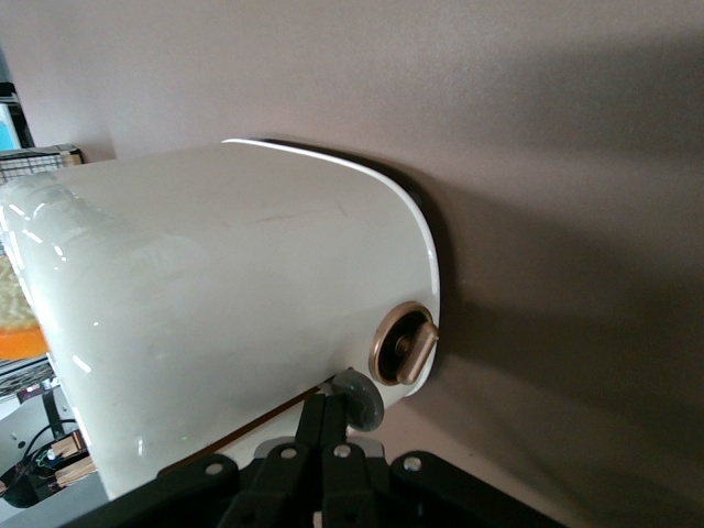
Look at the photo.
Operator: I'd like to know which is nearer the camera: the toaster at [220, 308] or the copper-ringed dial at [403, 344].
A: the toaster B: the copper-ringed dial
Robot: A
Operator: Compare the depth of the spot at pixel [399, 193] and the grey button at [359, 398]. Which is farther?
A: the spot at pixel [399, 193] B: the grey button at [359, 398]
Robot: A
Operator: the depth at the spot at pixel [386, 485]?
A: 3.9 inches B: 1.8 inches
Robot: A
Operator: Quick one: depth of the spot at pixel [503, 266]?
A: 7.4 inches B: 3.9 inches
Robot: A
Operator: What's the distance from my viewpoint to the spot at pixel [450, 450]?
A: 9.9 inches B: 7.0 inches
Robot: A
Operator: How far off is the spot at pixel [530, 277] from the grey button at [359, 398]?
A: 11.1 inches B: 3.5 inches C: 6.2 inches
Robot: B
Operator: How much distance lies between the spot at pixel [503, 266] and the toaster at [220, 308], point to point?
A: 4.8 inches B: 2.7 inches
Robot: A
